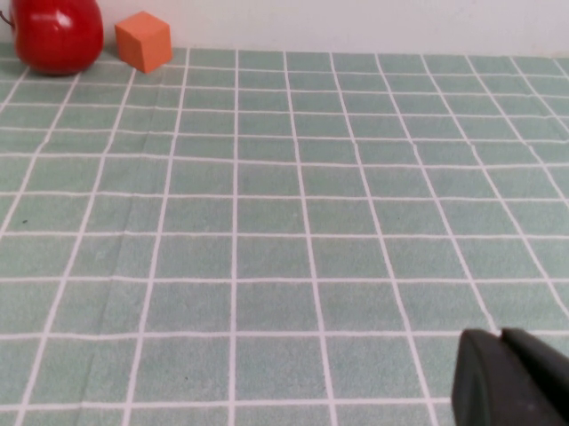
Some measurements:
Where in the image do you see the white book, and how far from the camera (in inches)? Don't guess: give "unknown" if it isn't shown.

unknown

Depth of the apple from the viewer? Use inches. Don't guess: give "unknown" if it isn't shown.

approximately 17.8 in

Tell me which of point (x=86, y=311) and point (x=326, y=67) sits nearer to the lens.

point (x=86, y=311)

